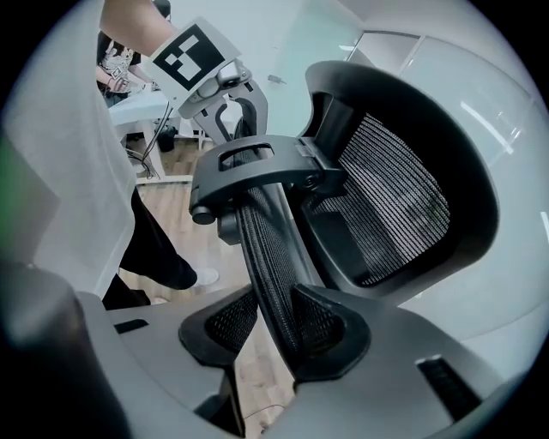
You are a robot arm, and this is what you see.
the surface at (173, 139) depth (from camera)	45 in.
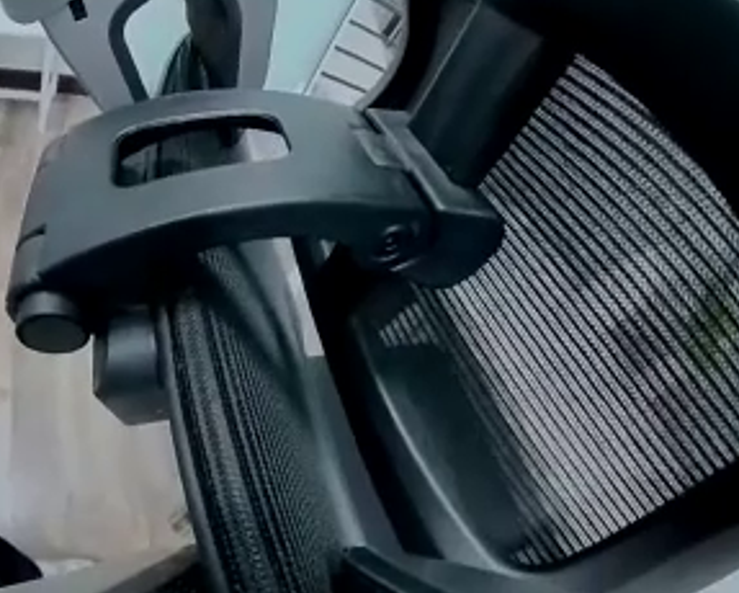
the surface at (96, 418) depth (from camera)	28 in.
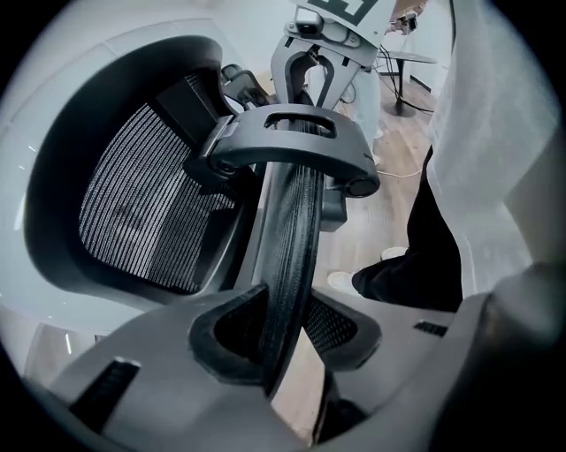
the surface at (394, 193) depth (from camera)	32 in.
